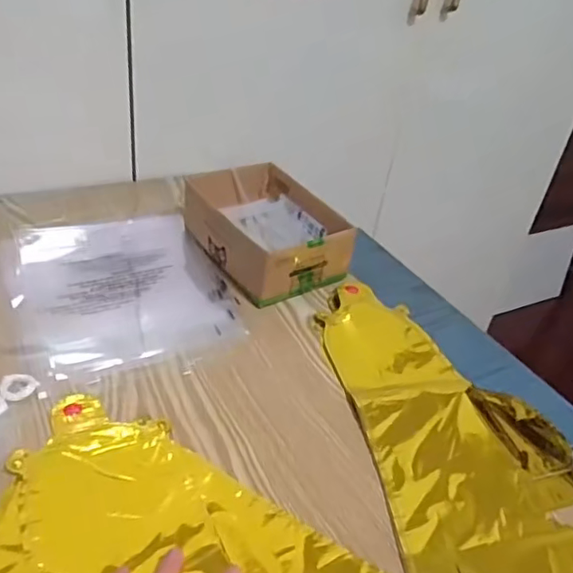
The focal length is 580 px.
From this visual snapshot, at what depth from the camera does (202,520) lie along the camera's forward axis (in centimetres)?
41.5

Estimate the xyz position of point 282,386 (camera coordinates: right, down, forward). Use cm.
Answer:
(-0.4, 9.2, 53.3)

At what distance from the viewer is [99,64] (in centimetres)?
72.1

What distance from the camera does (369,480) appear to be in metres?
0.460

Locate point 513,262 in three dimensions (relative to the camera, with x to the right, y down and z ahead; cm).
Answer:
(81.4, -8.6, 209.5)

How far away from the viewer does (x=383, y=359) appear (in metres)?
0.568

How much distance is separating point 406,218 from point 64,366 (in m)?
1.325

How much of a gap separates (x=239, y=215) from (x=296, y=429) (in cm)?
32.4

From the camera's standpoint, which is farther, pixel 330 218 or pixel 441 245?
pixel 441 245

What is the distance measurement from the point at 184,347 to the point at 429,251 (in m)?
1.234

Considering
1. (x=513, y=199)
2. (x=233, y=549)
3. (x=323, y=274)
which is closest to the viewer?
(x=233, y=549)

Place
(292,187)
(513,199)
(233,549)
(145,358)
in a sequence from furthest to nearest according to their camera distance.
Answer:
1. (513,199)
2. (292,187)
3. (145,358)
4. (233,549)

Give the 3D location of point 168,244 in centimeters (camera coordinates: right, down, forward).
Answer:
(-14.2, -5.1, 69.8)

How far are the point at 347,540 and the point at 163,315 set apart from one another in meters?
0.286

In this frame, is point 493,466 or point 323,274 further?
point 323,274

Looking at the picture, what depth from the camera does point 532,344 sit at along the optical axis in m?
2.123

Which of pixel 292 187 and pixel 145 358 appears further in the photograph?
pixel 292 187

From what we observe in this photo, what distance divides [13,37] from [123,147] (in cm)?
19.0

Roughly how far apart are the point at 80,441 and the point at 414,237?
1381 millimetres

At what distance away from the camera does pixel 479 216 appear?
1.584 m

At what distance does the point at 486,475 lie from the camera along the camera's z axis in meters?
0.473

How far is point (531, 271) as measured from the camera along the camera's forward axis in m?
2.134

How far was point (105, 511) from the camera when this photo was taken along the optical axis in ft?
1.337
